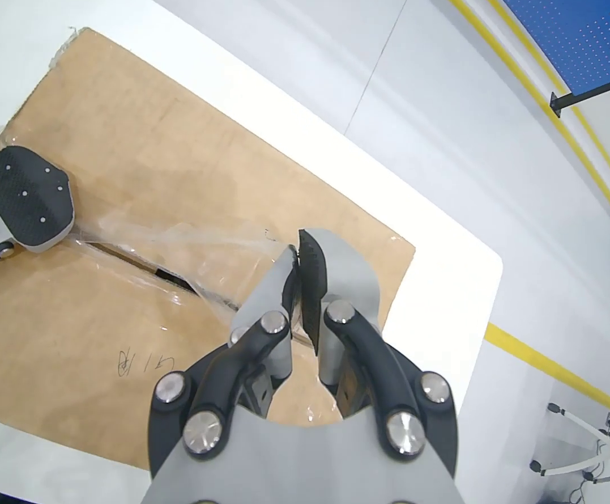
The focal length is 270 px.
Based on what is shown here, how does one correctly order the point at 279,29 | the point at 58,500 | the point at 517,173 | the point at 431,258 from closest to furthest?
the point at 58,500
the point at 431,258
the point at 279,29
the point at 517,173

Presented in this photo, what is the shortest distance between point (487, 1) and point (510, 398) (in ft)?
7.518

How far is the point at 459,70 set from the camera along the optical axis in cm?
134.7

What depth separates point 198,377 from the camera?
0.078m

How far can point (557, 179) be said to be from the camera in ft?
5.445

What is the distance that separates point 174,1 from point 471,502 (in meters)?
2.403

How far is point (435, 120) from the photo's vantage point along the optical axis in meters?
1.266

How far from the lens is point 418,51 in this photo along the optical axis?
1.248 meters

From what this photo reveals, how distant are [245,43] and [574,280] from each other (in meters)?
2.326

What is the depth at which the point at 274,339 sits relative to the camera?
0.088 meters

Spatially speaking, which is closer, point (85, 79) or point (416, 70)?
point (85, 79)

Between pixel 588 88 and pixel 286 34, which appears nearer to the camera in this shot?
pixel 286 34

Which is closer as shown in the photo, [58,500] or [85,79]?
[85,79]

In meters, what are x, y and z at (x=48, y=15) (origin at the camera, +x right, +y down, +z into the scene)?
(-0.298, -0.272, 0.283)

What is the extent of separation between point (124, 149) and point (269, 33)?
1.091m

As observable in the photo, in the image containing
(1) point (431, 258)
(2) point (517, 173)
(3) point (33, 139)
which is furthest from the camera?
(2) point (517, 173)

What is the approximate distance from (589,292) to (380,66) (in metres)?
2.069

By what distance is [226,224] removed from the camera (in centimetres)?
19.7

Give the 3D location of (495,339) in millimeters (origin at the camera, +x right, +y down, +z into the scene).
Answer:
(951, 454, 1359)

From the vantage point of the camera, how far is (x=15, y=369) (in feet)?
0.516

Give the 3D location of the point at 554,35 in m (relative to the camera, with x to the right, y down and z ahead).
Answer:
(1.449, -1.250, 1.364)

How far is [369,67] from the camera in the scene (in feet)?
3.734

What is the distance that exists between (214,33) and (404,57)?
2.815ft
